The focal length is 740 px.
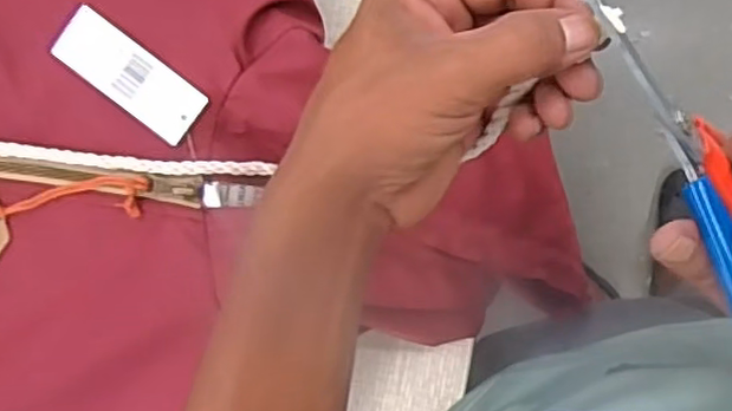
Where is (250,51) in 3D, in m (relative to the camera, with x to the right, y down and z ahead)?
(-0.058, -0.081, 0.414)

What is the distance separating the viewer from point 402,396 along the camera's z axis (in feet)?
1.678

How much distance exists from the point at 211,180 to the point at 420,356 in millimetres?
181

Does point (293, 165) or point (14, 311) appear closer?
point (293, 165)

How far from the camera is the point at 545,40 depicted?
0.249m

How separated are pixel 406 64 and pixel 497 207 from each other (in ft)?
0.662

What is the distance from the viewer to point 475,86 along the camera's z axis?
0.251 metres

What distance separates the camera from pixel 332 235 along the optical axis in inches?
10.94

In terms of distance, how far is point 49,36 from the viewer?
442 millimetres

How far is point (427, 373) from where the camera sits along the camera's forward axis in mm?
506

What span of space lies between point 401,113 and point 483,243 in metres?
0.209

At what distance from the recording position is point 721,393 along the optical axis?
327 millimetres

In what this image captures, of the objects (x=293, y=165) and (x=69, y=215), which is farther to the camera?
(x=69, y=215)

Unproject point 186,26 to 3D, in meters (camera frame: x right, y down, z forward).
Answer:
(-0.090, -0.093, 0.419)

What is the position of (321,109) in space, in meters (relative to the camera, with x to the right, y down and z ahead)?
(-0.014, -0.034, 0.273)

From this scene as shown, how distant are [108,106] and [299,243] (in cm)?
20.8

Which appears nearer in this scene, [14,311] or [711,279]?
[711,279]

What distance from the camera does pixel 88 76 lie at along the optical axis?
0.438 meters

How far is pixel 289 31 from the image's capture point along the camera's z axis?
0.418m

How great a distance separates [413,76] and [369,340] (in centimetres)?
28.6

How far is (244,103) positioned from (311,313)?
17.9cm
